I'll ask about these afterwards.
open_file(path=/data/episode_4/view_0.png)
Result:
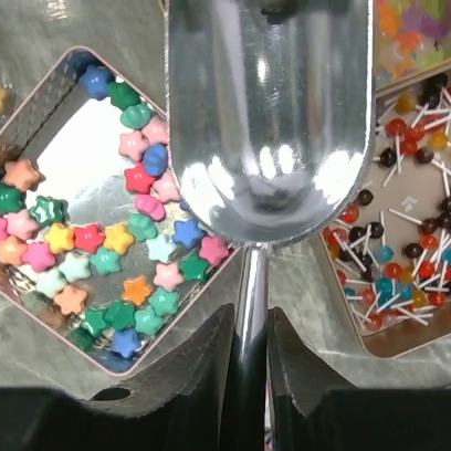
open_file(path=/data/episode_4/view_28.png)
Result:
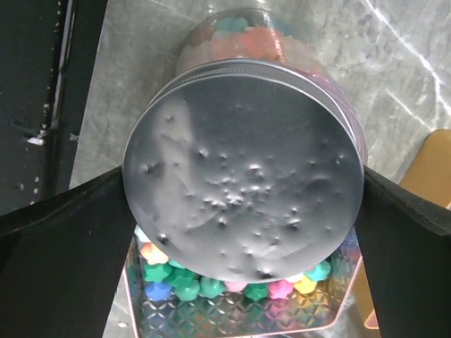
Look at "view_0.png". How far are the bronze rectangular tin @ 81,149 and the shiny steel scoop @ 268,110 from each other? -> Roughly 10.3 inches.
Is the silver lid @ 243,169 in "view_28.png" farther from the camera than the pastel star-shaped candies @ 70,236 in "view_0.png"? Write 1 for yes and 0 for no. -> 0
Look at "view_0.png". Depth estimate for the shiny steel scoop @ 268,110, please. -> Roughly 4.8 inches.
